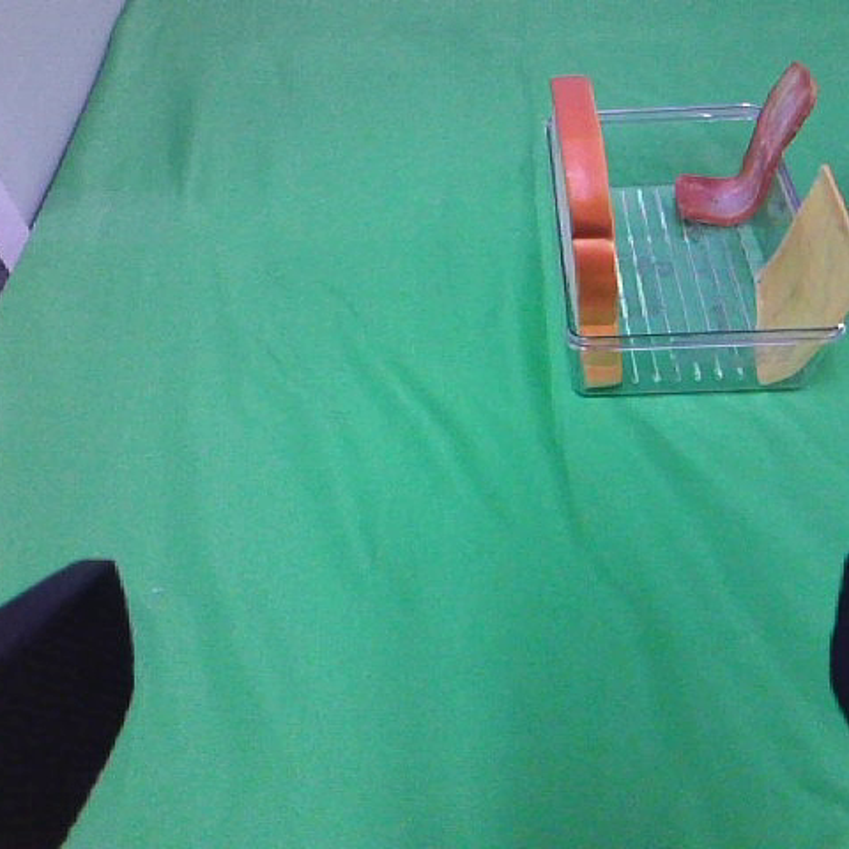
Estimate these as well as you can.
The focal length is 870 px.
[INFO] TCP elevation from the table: 24 cm.
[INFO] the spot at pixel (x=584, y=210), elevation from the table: 10 cm.
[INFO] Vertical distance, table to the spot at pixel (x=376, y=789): 0 cm.
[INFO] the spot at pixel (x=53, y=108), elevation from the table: 2 cm.
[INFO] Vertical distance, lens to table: 36 cm.
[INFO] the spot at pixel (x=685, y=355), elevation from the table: 2 cm.
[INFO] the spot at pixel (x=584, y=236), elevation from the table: 9 cm.
